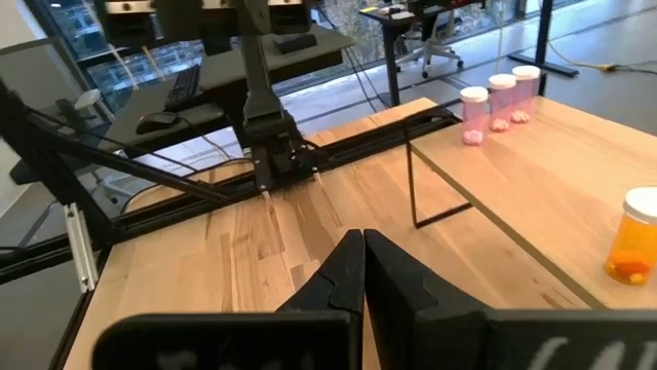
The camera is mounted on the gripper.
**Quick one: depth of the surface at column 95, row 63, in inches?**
116.5 inches

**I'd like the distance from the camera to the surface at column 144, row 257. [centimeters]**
57.4 centimeters

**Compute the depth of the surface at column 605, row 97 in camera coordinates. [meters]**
2.236 meters

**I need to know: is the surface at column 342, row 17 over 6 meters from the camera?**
no

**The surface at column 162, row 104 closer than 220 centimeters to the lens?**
yes

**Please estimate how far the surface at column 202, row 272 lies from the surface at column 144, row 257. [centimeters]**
14.0 centimeters

